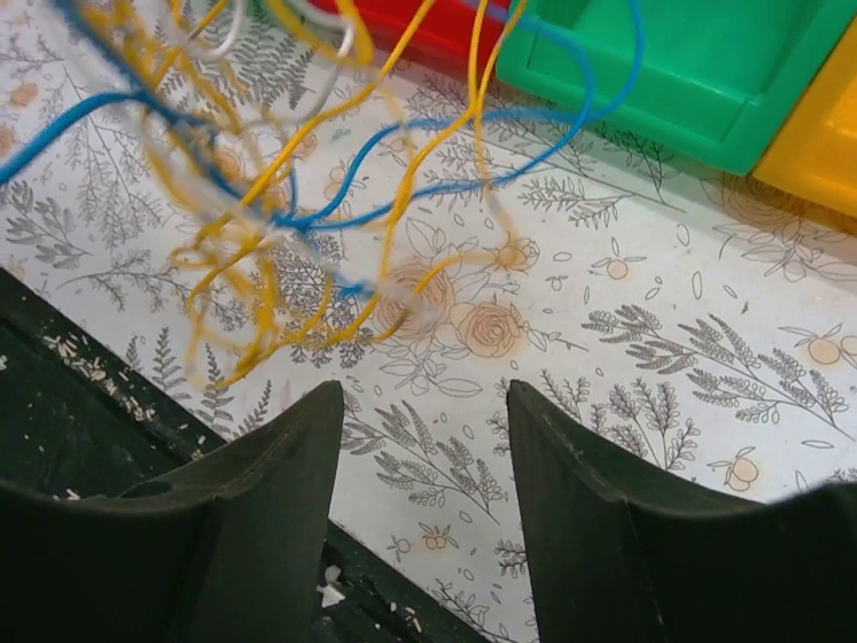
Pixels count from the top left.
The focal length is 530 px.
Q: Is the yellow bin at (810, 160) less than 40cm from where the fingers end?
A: Yes.
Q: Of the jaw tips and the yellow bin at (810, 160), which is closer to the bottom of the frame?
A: The jaw tips.
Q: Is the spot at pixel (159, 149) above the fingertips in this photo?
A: Yes.
